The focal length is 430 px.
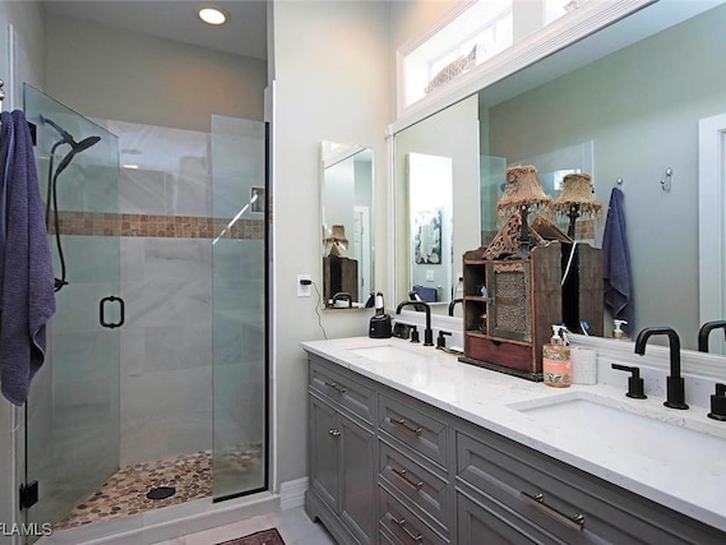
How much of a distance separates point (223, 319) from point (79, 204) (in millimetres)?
1085

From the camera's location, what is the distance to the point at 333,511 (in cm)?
209

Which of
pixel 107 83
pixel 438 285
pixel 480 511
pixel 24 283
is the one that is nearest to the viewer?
pixel 480 511

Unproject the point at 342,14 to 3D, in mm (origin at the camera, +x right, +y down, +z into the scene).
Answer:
(-126, -1600, 2650)

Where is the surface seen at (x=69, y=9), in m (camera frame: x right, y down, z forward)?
(-1.88, -1.68, 2.78)

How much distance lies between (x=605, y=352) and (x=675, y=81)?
93 centimetres

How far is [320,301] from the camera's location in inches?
101

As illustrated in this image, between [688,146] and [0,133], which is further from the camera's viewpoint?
[0,133]

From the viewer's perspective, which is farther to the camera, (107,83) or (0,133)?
(107,83)

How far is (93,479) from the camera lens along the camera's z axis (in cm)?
260

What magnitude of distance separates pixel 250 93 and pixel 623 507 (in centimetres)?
352

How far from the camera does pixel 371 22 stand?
2.76 m

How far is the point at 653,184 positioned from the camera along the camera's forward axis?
4.69 feet

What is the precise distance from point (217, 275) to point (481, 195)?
1519mm

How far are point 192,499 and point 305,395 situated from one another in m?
0.84

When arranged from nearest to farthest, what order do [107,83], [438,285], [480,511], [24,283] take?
[480,511]
[24,283]
[438,285]
[107,83]

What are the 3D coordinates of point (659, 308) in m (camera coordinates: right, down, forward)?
(0.98, 0.12, 1.40)

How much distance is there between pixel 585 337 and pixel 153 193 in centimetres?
283

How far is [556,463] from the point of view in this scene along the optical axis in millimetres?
972

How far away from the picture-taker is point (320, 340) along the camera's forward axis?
101 inches

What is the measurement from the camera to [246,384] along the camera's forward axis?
251cm

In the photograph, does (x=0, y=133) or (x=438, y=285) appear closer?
(x=0, y=133)

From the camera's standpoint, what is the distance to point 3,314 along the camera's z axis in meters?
1.70
